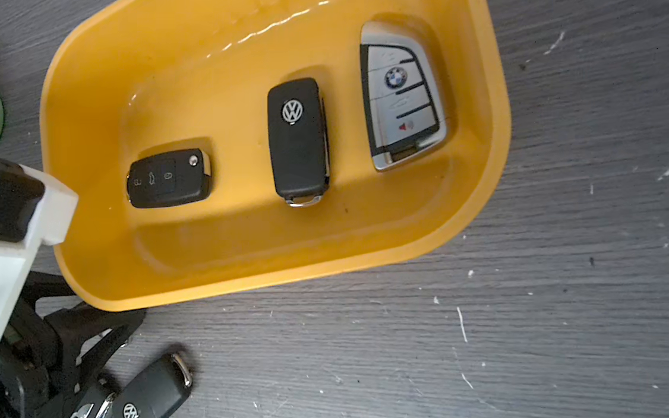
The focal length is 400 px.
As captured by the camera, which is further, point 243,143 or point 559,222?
point 243,143

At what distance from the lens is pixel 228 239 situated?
255 millimetres

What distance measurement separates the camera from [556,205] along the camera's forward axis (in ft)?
0.710

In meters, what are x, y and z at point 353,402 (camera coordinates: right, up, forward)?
(0.009, -0.104, 0.234)

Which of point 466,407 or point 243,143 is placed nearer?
point 466,407

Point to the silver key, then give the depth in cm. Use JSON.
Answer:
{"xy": [403, 107], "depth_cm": 21.9}

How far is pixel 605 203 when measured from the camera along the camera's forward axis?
21.2 centimetres

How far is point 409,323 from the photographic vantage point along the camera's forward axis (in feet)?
0.752

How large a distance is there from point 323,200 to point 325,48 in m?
0.085

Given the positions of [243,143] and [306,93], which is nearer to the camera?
[306,93]

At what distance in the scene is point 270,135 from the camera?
234 millimetres

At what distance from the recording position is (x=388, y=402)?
0.230 meters

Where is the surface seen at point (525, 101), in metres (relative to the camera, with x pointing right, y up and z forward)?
(0.091, 0.049, 0.222)

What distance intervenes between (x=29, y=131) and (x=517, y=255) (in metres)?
0.384

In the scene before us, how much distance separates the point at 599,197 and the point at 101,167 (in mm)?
283

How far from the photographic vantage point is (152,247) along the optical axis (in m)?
0.261

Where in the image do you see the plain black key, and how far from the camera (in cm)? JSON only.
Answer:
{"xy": [296, 143], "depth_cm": 23.0}

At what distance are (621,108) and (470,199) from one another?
0.099 metres

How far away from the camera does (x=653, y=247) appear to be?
0.677ft
